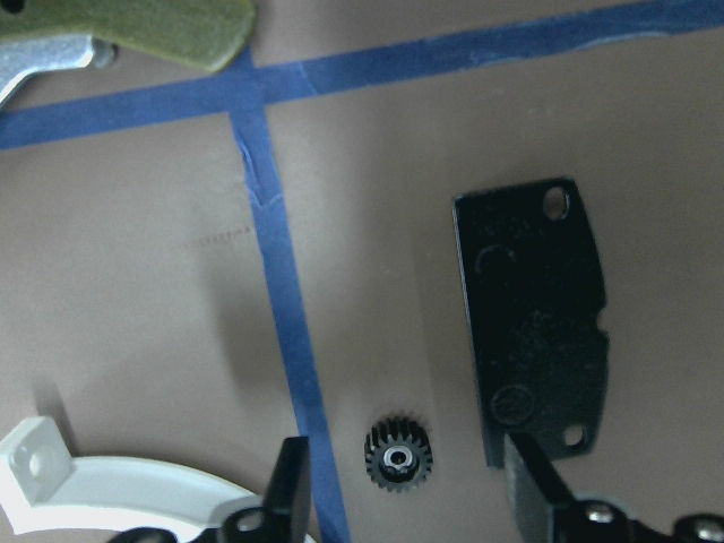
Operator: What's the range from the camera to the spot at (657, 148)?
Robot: 0.15 metres
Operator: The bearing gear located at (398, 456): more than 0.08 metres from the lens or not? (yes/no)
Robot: Yes
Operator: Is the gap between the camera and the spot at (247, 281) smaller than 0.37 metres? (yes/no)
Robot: Yes
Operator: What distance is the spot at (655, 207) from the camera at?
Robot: 0.16 metres
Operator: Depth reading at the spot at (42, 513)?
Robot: 0.15 metres
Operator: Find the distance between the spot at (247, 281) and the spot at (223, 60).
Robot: 0.06 metres
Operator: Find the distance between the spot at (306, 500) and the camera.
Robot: 0.15 metres
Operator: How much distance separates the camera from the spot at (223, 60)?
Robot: 0.13 metres
